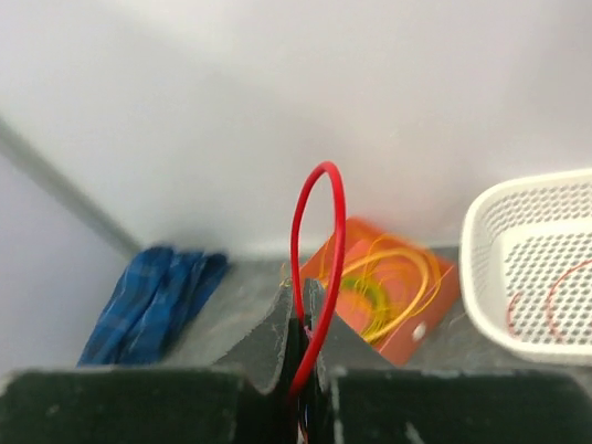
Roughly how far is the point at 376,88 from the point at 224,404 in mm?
511

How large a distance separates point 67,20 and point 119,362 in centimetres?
50.6

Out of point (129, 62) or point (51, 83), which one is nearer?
point (129, 62)

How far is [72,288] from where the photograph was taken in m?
0.815

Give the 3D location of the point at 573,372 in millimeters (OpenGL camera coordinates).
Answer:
(308, -167, -463)

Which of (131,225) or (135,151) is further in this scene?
(131,225)

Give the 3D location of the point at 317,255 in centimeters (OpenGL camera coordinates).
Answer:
(3.4, -5.2, -66.6)

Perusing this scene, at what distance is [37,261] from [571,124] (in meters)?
0.838

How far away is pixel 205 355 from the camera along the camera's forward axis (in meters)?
0.706

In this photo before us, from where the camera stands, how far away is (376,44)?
0.464 m

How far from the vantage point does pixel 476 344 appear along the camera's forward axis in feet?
1.738

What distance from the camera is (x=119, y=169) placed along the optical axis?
0.738 meters

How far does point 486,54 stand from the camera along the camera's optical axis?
17.40 inches

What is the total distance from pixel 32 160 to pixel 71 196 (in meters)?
0.090

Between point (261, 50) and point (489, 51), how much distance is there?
0.817ft

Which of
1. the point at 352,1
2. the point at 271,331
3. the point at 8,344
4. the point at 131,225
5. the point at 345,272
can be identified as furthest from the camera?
the point at 131,225

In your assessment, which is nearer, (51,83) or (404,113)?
(404,113)

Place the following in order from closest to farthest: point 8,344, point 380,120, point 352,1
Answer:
point 352,1
point 380,120
point 8,344

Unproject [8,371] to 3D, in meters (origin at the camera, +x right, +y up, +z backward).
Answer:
(-0.468, -0.244, -0.706)

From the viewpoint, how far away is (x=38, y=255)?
767mm

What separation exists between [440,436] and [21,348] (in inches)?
33.95

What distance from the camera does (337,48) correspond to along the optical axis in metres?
0.477

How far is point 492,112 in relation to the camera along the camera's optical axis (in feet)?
1.611
